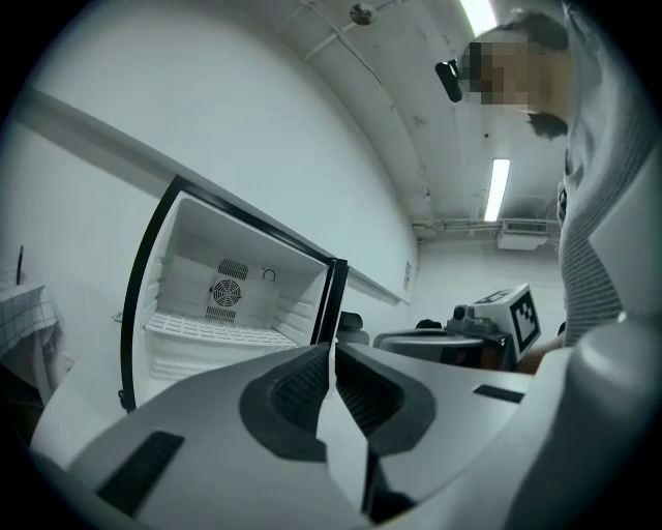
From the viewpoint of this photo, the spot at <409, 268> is 3.13 meters away.
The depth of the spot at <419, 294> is 3.42 meters.
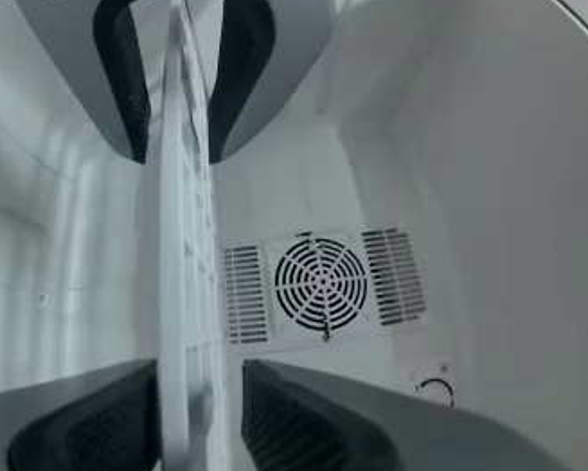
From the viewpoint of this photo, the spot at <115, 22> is 0.06 meters away.
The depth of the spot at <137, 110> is 0.09 meters.
